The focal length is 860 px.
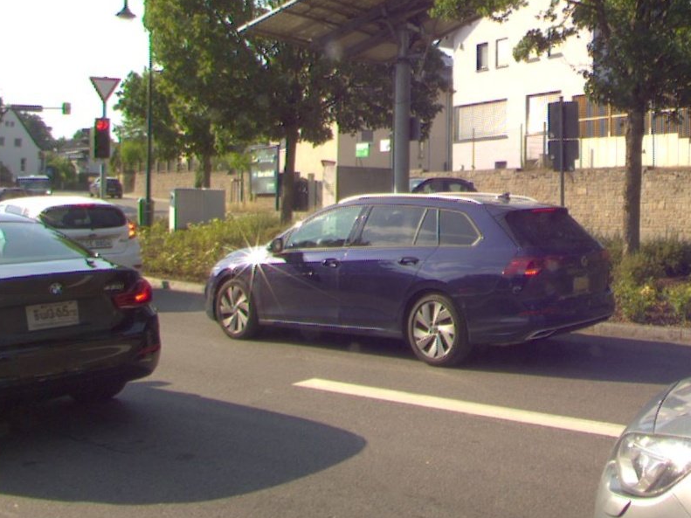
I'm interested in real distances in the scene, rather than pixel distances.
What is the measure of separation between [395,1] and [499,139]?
88.5 feet

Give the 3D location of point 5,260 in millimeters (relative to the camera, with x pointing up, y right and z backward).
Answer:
(9, -2041, -5875)

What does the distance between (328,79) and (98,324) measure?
13259mm

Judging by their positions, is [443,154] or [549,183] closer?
[549,183]

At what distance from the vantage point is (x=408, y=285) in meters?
7.74

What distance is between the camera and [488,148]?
41.4m

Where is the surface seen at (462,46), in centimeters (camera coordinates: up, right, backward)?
(1040, 593, -4306)

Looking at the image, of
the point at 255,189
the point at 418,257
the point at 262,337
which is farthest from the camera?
the point at 255,189

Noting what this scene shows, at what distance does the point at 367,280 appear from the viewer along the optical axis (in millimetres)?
8016

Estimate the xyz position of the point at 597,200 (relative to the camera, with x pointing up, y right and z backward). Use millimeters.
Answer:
(1901, 8671, -28780)

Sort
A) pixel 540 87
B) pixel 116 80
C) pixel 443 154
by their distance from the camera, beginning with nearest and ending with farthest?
pixel 116 80, pixel 540 87, pixel 443 154

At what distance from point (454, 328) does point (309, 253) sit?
1.89 m

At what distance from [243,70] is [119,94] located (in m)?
16.6

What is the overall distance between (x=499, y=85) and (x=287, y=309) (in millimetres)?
33931

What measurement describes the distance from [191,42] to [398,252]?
11.7m

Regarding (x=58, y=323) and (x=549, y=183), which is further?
(x=549, y=183)

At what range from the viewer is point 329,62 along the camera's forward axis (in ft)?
60.5

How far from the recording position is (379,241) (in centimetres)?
847

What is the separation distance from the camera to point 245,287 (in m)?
9.28

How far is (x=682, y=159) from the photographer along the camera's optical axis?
28.5m

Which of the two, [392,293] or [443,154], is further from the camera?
[443,154]

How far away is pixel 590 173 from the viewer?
95.4 feet

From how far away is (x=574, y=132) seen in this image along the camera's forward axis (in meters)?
13.7
